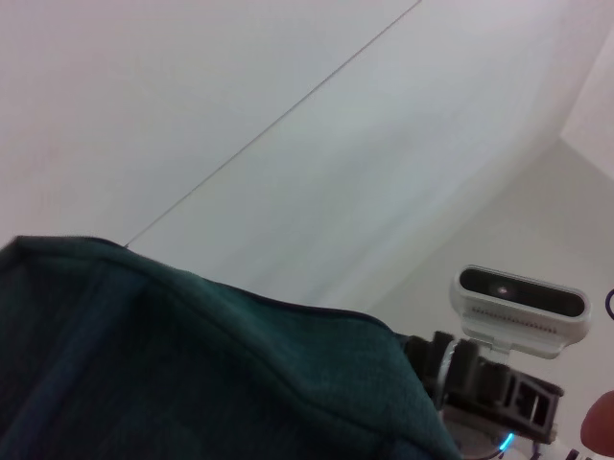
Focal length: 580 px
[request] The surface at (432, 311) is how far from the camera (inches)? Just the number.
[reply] 63
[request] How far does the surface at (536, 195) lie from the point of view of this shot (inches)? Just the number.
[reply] 63
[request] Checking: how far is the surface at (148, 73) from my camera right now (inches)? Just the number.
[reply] 18
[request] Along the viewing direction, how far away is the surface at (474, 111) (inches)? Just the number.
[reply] 40
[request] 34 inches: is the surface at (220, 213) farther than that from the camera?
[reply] No
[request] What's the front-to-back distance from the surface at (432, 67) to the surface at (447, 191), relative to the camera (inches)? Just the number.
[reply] 19
